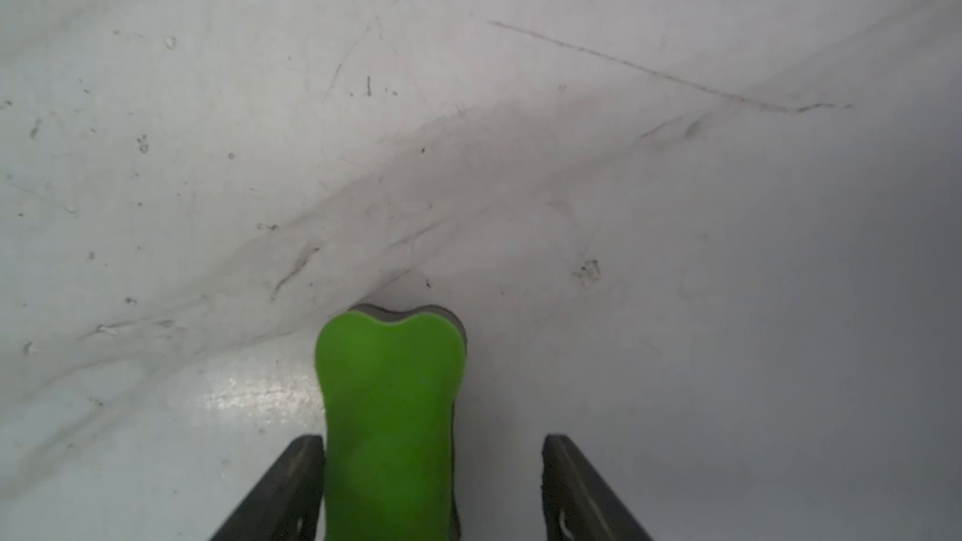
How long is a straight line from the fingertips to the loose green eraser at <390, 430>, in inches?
About 0.6 inches.
